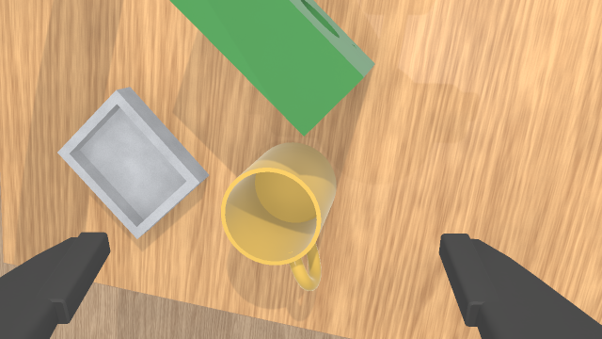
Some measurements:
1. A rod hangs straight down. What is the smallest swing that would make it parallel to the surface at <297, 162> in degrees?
0°
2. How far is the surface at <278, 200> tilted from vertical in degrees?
90°
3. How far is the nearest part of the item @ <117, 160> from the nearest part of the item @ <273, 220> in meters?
0.038 m
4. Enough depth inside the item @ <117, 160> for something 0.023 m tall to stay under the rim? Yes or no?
No
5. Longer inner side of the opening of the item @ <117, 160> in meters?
0.082 m
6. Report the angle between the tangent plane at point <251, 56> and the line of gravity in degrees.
90°
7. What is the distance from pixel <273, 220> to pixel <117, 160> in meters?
0.144 m
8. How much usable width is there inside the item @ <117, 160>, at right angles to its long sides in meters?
0.064 m
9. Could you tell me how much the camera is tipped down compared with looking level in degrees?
72°
